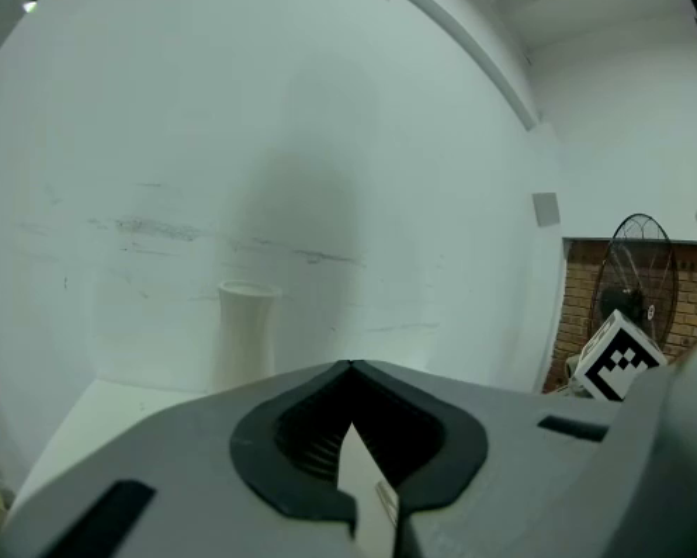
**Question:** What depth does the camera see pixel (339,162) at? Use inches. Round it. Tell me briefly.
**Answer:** 16 inches.

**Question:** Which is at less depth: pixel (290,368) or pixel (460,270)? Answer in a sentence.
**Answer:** The closer one is pixel (290,368).

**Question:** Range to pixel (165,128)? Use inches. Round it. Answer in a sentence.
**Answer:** Pixel (165,128) sits about 9 inches away.

